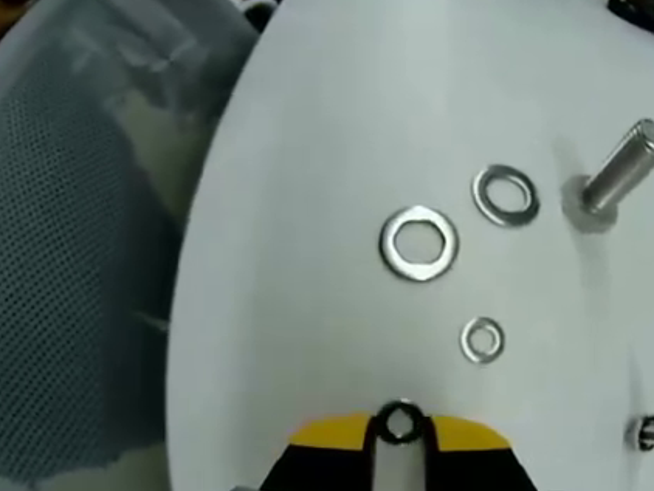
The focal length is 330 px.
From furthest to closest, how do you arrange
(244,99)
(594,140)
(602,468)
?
(244,99) > (594,140) > (602,468)

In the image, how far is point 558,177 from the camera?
14.2 centimetres

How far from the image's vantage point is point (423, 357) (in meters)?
0.121

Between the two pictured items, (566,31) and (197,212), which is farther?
(566,31)

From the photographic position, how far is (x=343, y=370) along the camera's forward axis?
0.125m

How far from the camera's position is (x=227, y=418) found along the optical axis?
125mm

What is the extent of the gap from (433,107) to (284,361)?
158 millimetres

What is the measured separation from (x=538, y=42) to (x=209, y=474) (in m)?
0.369

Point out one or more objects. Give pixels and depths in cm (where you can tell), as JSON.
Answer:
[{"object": "large bolt", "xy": [617, 171], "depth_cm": 9.6}, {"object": "held small washer", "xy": [402, 422], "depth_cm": 11.2}, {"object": "tabletop", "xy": [346, 82], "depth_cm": 19.4}, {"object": "mesh chair", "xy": [53, 254]}, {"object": "loose small washer", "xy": [481, 343], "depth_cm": 11.8}]

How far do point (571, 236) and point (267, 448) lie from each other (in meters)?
0.172

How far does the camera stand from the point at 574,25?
21.1cm

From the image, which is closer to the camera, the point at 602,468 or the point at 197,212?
the point at 602,468

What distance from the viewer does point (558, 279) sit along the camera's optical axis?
0.398 feet

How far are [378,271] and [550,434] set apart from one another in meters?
0.105

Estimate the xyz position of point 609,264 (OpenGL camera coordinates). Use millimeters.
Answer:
(138, -6, -118)

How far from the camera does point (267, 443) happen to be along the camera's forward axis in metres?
0.118

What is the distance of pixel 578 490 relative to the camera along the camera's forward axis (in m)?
0.080

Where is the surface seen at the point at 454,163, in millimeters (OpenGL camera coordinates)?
(64, 43, -155)
